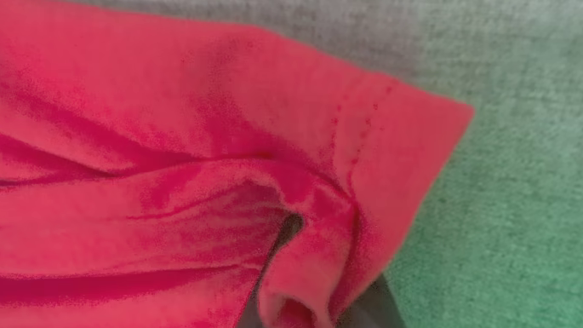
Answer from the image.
The point at (137, 324) vs the point at (420, 320): how much deeper into the scene is the first?
2.4 centimeters
The point at (25, 187) vs the point at (428, 47): how much deeper into the scene is the first?
3.4 centimeters
What's the 3D distance the point at (420, 320) to the point at (492, 246)?
2.3 centimeters
Estimate the distance from the camera to the point at (267, 53).
7.7 centimeters
